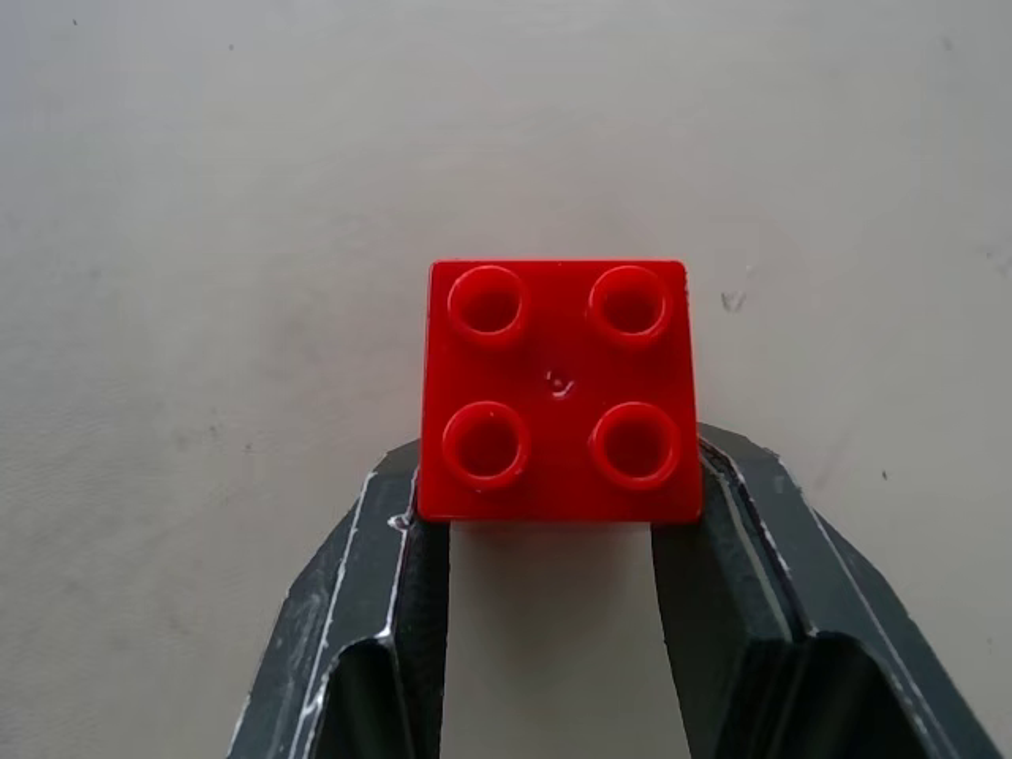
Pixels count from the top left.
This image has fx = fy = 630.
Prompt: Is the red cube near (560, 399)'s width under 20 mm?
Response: No

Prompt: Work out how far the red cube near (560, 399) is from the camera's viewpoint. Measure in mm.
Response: 74

